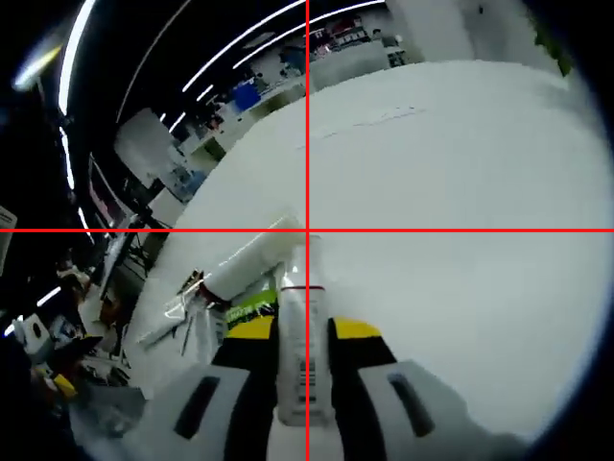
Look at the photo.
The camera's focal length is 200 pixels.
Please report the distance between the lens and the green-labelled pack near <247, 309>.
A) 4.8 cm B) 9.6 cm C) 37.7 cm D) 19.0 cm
D) 19.0 cm
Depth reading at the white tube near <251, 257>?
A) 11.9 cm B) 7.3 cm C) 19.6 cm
C) 19.6 cm
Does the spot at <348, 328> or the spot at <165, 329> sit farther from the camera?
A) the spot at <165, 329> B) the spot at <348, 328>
A) the spot at <165, 329>
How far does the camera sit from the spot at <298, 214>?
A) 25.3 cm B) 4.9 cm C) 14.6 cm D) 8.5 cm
A) 25.3 cm
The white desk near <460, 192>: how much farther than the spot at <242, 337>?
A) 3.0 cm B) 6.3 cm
B) 6.3 cm
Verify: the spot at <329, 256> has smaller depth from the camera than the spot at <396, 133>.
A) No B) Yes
B) Yes
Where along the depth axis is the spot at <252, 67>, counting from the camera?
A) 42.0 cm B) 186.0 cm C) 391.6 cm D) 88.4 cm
C) 391.6 cm
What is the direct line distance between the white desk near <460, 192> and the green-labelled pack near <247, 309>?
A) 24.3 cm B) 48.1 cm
A) 24.3 cm
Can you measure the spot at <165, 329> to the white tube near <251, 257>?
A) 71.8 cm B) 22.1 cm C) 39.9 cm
B) 22.1 cm
